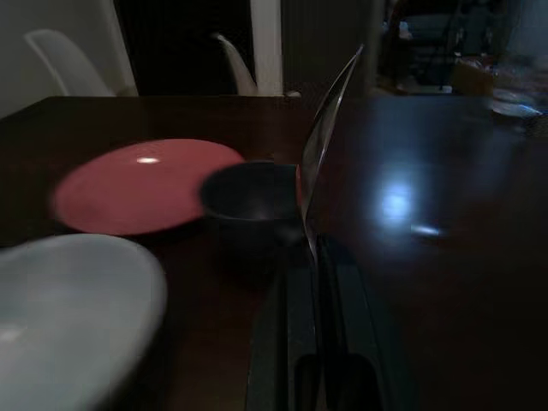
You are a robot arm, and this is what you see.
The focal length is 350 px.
which of the surface at 342,223 and the surface at 180,152 does the camera see from farther away the surface at 180,152
What's the distance from my viewpoint to the surface at 325,387 in centimeters? about 7.3 cm
How much extra distance from the camera does the surface at 158,388 have compared with the surface at 295,248 in centimeters? about 11.4 cm
Distance of the surface at 313,283 from the lens in centimeters? about 8.0 cm
please estimate depth for the surface at 217,174
[centimeters] about 29.1 cm
What's the distance between the surface at 342,223 and the surface at 313,283 in centimeters? about 25.4 cm
